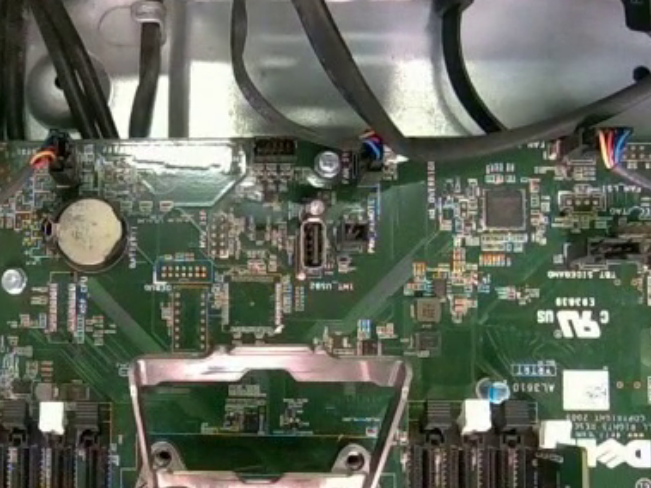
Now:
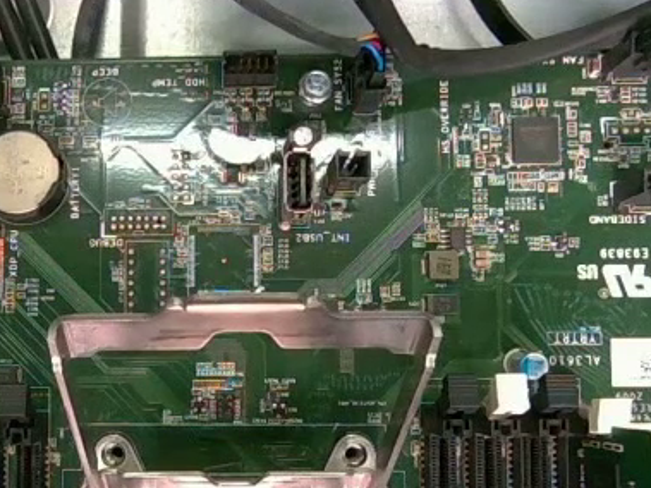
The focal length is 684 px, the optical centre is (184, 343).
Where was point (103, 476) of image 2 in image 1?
[158, 474]
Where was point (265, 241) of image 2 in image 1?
[285, 288]
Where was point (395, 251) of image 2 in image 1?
[390, 298]
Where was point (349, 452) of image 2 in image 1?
[350, 458]
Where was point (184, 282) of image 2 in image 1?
[219, 320]
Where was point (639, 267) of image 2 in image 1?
[587, 313]
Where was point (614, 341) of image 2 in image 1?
[565, 372]
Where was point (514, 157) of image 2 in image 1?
[487, 222]
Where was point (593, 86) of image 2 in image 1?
[552, 166]
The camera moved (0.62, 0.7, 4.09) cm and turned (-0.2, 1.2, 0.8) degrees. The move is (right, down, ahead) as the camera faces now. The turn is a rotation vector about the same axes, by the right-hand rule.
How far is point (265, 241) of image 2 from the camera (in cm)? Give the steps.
Same point in image 1: (285, 288)
Lens distortion: small
With the camera's turn undone = (285, 288) rotated by (0.2, -1.2, -0.8) degrees = (270, 284)
Parallax in y = 284 − 241 = 43 px
Pixels from centre = 284 − 343 = -59 px
Depth = (focal length × move down − pixels from centre × move ahead) ÷ parallax = (684 × 0.7 − (-59) × 4.09) ÷ 43 = (478.8 − (-241.31)) ÷ 43 = 720.11 ÷ 43 = 16.7 cm
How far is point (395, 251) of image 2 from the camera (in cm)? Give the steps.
Same point in image 1: (390, 298)
Lens distortion: small
With the camera's turn undone = (390, 298) rotated by (0.2, -1.2, -0.8) degrees = (374, 293)
Parallax in y = 293 − 251 = 42 px
Pixels from centre = 293 − 343 = -50 px
Depth = (focal length × move down − pixels from centre × move ahead) ÷ parallax = (684 × 0.7 − (-50) × 4.09) ÷ 42 = (478.8 − (-204.5)) ÷ 42 = 683.3 ÷ 42 = 16.3 cm
